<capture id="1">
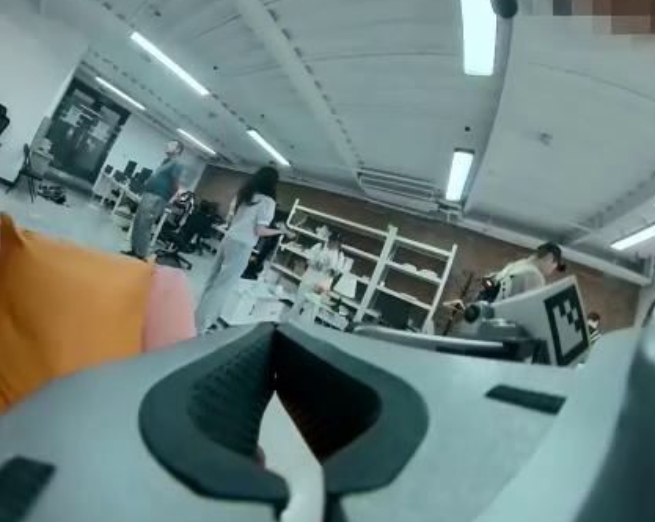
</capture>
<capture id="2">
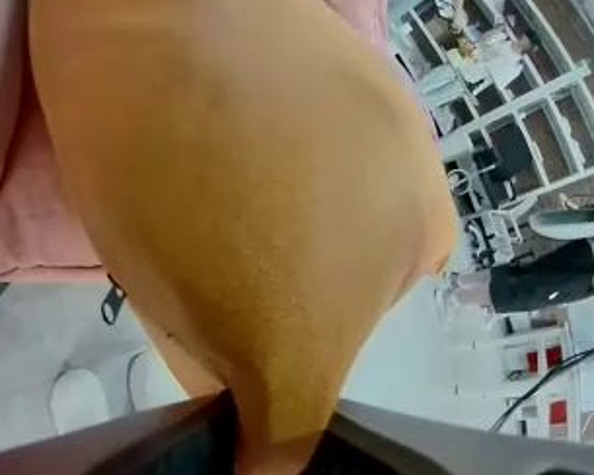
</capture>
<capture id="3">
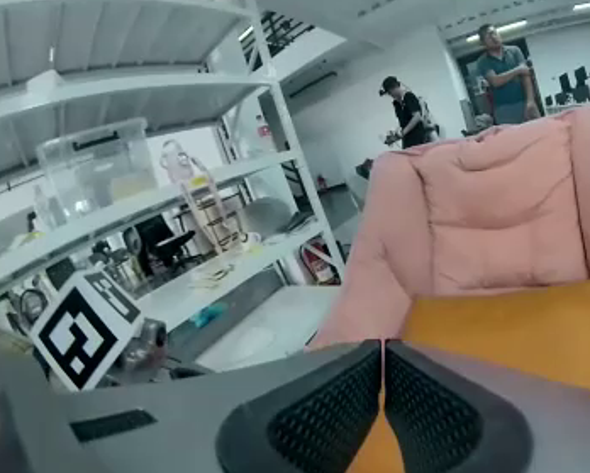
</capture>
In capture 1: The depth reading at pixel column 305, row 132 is 12 ft.
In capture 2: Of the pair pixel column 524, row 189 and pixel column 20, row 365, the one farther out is pixel column 524, row 189.
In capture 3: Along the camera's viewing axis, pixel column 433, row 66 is 12 ft out.
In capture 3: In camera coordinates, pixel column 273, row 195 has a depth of 6 ft.
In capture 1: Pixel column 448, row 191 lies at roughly 10 ft from the camera.
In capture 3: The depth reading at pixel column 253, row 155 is 4 ft.
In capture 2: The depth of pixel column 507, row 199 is 10 ft.
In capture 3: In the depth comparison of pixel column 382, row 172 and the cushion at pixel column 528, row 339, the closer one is the cushion at pixel column 528, row 339.
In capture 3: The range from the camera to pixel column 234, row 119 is 6 ft.
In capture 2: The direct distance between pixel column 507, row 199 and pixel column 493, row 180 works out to 1 ft.
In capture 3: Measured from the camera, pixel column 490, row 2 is 8 ft away.
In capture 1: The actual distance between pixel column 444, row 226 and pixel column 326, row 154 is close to 9 ft.
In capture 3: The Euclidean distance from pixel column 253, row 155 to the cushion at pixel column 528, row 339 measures 4 ft.
